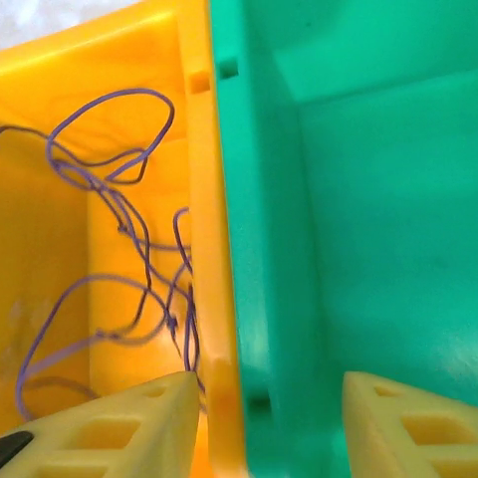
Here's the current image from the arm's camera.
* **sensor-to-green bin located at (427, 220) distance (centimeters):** 16
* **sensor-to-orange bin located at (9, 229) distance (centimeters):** 17
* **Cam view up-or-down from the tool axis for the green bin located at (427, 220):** up
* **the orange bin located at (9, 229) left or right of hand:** left
